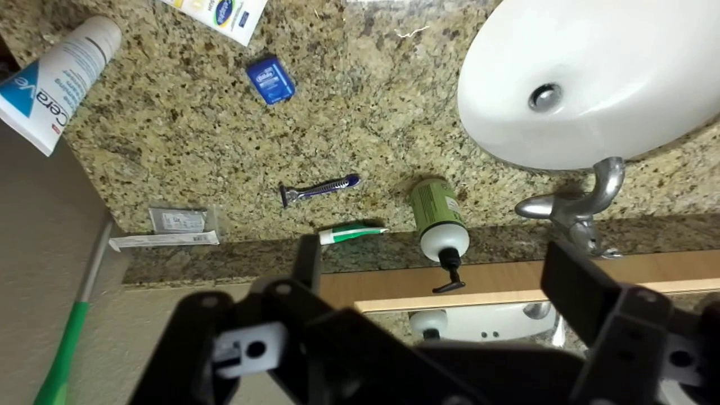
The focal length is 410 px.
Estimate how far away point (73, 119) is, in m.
0.539
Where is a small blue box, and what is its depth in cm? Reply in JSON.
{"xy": [273, 85], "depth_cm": 50.2}
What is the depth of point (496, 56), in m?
0.513
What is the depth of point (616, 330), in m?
0.093
